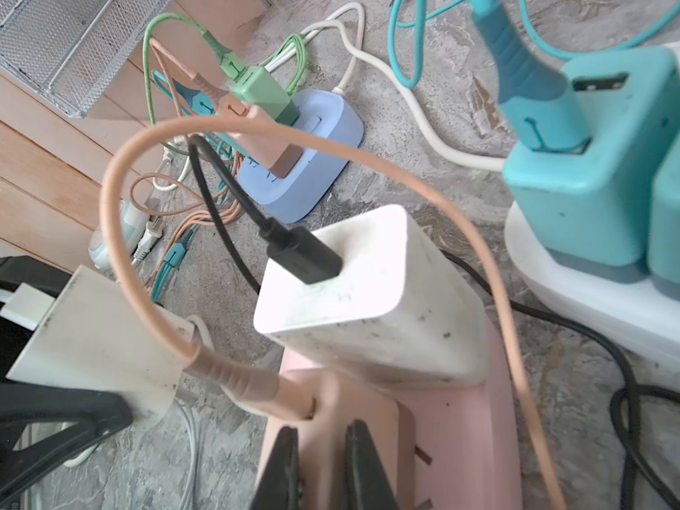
**Question:** Moving sideways at a steady speed, the white plug at (102,345) would exit the picture slowest by heading which way, left or right?
**Answer:** Right

**Question:** In image terms, which way, right or left, should the gripper shift to go from the white plug at (102,345) over to the tall white charger at (360,297)?
**Answer:** Right

**Question:** In a depth map where nearer surfaces are rendered brighter, which of the tall white charger at (360,297) or the white plug at (102,345) would appear brighter?
**Answer:** The tall white charger

